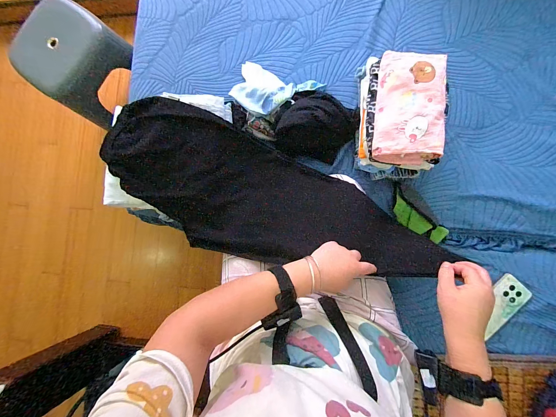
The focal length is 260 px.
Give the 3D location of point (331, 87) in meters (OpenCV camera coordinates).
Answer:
(0.153, -0.341, 0.721)

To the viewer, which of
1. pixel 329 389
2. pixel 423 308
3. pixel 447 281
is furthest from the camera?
pixel 423 308

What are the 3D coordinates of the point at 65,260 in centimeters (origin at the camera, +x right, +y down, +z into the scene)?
(-98.3, 24.3, 122.0)

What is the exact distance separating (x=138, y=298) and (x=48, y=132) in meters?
0.954

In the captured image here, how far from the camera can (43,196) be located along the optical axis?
1.333 meters

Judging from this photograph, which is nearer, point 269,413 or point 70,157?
point 269,413

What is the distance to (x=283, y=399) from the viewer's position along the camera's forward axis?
0.271 meters

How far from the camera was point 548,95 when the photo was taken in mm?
664

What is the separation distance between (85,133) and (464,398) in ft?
5.726

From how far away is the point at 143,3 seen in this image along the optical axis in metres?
0.822

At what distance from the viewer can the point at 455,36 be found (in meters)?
0.687

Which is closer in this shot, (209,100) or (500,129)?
(209,100)

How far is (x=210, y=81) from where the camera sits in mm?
798

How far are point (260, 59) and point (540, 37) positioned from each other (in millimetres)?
757

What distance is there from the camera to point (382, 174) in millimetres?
633

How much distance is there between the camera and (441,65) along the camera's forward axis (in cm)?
51.8

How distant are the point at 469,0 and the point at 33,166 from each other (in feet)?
6.159

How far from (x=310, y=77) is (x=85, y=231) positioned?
1233 millimetres

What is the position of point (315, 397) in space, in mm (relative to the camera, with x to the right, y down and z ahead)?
(40, 202, 277)

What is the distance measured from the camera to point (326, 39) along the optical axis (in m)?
0.745

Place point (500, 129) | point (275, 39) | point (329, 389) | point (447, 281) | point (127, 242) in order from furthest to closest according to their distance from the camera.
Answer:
1. point (127, 242)
2. point (275, 39)
3. point (500, 129)
4. point (447, 281)
5. point (329, 389)

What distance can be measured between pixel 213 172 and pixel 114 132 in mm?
268

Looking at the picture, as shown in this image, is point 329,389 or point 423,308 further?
point 423,308
